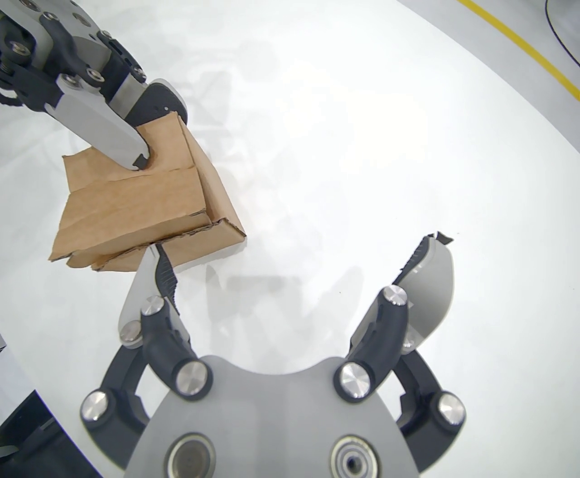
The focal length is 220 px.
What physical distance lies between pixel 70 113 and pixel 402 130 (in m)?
0.269

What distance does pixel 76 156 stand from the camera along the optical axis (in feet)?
0.449

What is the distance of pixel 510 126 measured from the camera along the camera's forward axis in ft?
0.740

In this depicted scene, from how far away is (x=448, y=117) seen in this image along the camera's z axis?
22.7cm

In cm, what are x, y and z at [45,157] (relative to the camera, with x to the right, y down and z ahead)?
(-26.2, -8.2, 22.6)

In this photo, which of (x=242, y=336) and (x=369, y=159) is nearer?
(x=242, y=336)

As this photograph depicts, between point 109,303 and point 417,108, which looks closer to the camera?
point 109,303

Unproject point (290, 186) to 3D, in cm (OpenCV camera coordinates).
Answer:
(0.8, -4.4, 21.8)

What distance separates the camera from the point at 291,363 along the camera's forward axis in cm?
19.3

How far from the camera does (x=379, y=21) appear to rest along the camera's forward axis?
0.247 m

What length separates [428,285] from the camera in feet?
0.243

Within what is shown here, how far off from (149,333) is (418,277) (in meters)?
0.092

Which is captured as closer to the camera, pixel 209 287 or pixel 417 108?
pixel 209 287

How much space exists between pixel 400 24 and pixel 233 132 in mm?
251

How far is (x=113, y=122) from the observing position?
4.44 inches

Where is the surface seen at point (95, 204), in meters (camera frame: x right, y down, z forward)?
(-0.108, -0.015, 0.125)

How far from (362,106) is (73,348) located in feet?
1.249

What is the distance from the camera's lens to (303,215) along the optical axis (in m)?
0.214

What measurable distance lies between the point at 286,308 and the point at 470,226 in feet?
0.663

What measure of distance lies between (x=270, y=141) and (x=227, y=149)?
1.76 inches

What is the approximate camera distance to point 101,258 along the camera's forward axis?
5.07 inches
